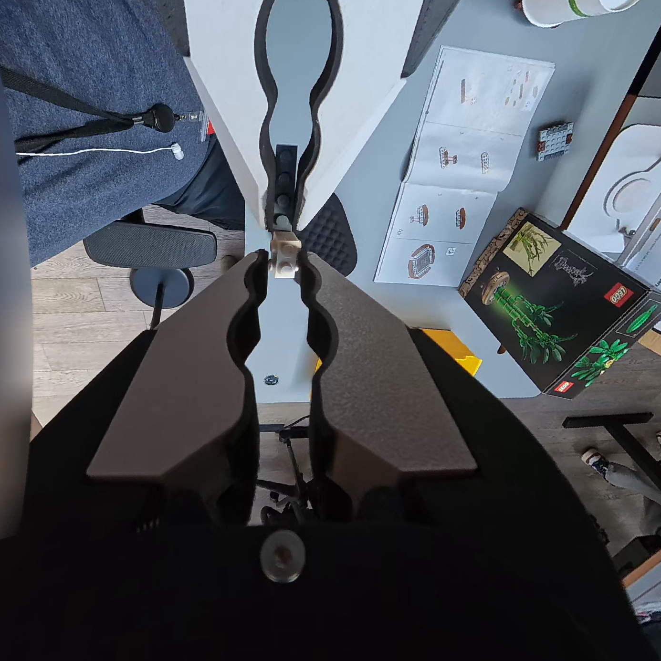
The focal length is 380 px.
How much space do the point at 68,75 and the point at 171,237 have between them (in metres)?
0.37

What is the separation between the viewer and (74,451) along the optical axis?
0.07 m

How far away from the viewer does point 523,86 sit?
566 mm

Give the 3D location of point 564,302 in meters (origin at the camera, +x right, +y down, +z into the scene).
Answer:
(0.335, -0.048, 0.602)

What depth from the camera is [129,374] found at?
80 mm

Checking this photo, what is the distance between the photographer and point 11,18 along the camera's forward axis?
0.25 m

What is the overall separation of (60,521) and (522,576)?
6.5 centimetres

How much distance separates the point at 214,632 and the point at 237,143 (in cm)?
11.6

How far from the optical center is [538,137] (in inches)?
24.56

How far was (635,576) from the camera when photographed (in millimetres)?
2165

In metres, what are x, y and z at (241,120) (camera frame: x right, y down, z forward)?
(-0.028, -0.064, 0.108)

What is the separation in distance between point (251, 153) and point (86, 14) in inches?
14.54

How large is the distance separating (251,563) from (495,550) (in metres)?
0.03

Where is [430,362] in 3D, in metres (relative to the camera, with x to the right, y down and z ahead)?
(0.021, 0.006, 0.090)

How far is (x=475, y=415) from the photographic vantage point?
0.08 meters

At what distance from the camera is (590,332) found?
564 mm

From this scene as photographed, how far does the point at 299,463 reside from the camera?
94.82 inches

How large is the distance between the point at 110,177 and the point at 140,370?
42.7 centimetres
